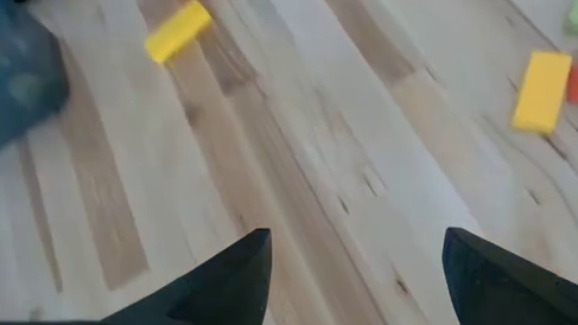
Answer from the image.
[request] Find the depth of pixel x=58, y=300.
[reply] 37.5 cm
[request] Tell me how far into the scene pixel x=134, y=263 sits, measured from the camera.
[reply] 36.1 cm
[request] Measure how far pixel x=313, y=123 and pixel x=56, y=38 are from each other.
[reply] 35.5 cm
